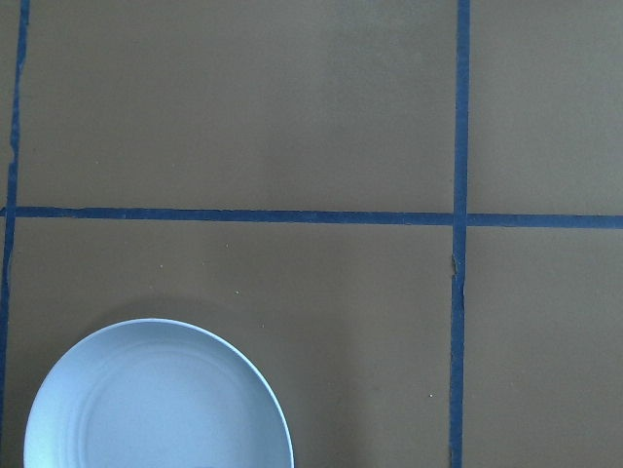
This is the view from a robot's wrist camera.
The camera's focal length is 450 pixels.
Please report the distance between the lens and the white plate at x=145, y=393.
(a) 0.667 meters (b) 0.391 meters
(b) 0.391 meters
